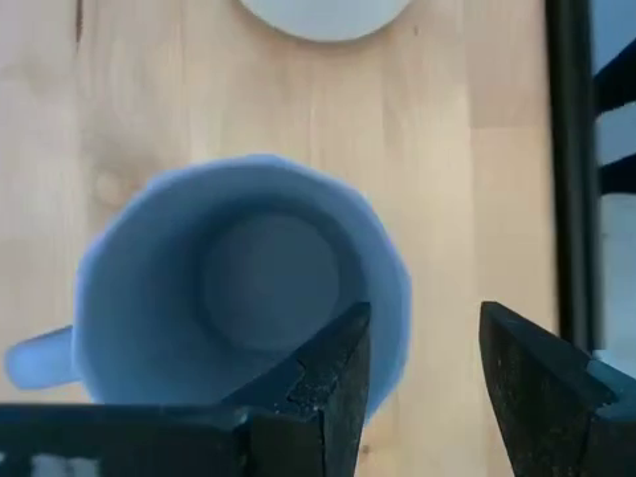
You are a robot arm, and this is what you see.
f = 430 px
Moving forward 0.046 metres along where it's aimed, does the hand stay short of the lavender-blue mug at <243, 286>? (Y/N) Y
gripper has to go left to reach the lavender-blue mug at <243, 286>? (Y/N) Y
